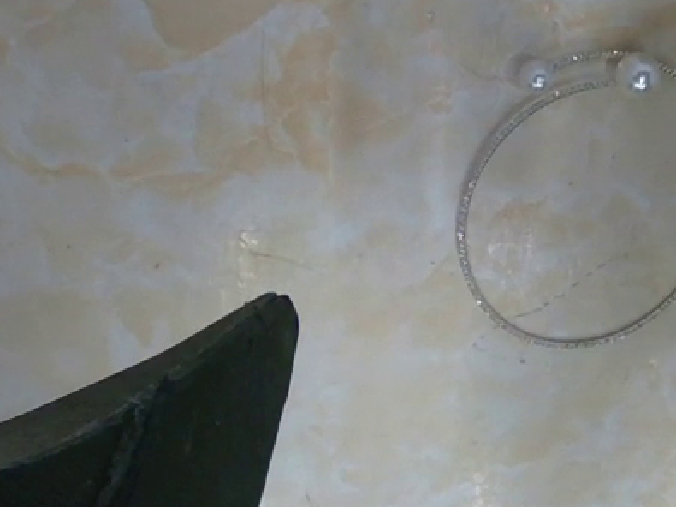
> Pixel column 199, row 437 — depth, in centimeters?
Maybe 10.9cm.
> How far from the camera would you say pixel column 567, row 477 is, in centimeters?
The camera is 30.4cm from pixel column 567, row 477.
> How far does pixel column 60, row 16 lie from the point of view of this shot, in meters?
I'd estimate 0.217m.
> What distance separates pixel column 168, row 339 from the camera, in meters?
Roughly 0.256m from the viewpoint.
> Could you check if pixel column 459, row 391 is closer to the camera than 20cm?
nope
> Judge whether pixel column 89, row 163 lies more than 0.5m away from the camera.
nope
